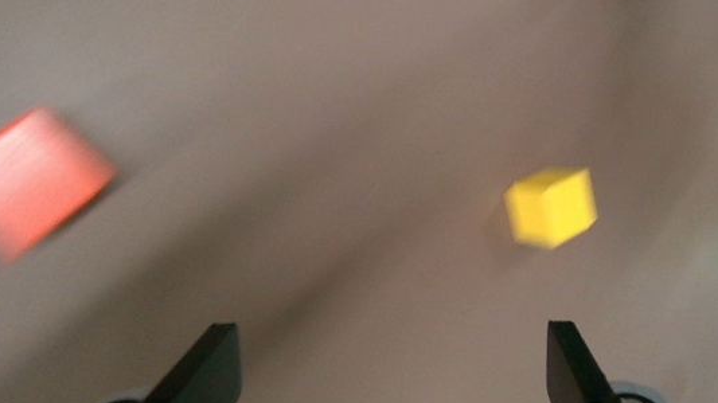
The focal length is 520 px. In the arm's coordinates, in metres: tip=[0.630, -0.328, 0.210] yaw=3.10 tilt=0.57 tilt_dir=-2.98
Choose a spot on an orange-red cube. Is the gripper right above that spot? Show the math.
Orange-red cube: pixel (41, 176)
Where the gripper would land: (242, 236)
Offset right in the image ≈ -0.106 m
Offset up in the image ≈ 0.046 m
Image right, in the arm's axes = (cos(yaw), sin(yaw)) = (cos(3.10), sin(3.10)) = (-0.999, 0.042)
Image up, in the arm's axes = (-sin(yaw), cos(yaw)) = (-0.042, -0.999)
Move = offset right × image right + offset up × image up = -0.106 × (-0.999, 0.042) + 0.046 × (-0.042, -0.999) = (0.104, -0.050) m
Goal = tip + move = (0.630, -0.328) + (0.104, -0.050) = (0.734, -0.378) m
Length of the move = √(0.104² + (-0.050)²) = 0.115 m
Lined up (within 0.02 m)? 0.115 ≥ 0.02, so no
